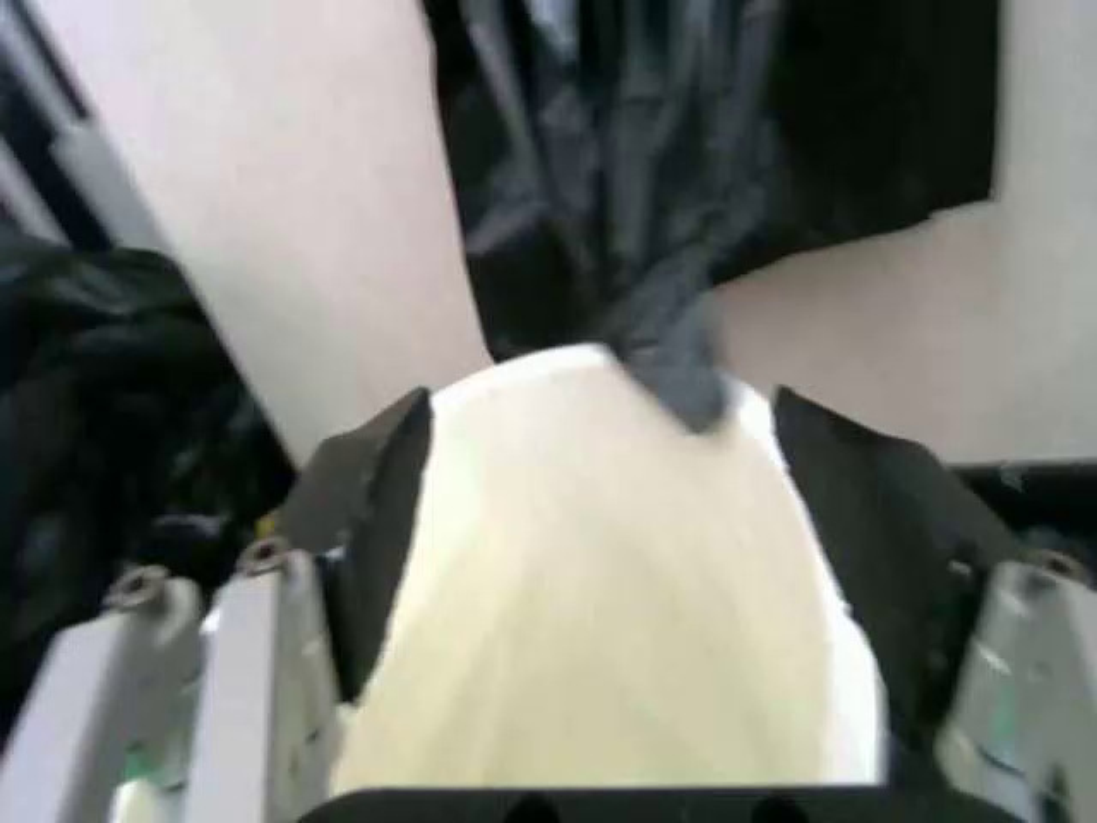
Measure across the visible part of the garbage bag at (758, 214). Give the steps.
Physical size ≈ 30.0 cm
Edge pixels: (460, 214), (929, 214)
Size in the image = 929 − 460 = 469 px
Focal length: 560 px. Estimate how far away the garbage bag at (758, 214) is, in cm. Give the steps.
Distance = focal length × physical size ÷ size in the image = 560 × 30.0 ÷ 469 = 35.8 cm
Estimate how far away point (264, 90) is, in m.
0.49
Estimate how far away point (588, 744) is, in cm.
33.8
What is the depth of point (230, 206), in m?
0.57
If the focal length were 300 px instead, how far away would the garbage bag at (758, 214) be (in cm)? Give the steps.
Distance = focal length × physical size ÷ size in the image = 300 × 30.0 ÷ 469 = 19.2 cm
